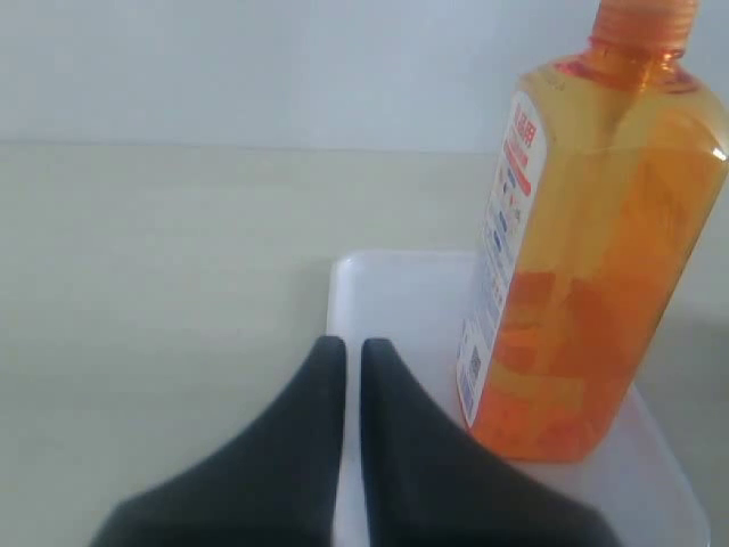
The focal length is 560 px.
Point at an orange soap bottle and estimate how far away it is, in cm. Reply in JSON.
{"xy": [592, 252], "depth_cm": 24.8}
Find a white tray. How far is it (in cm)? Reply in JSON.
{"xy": [393, 296], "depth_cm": 46.1}
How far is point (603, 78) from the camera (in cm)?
23.3
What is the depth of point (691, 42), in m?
0.623
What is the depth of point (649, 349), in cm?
41.6
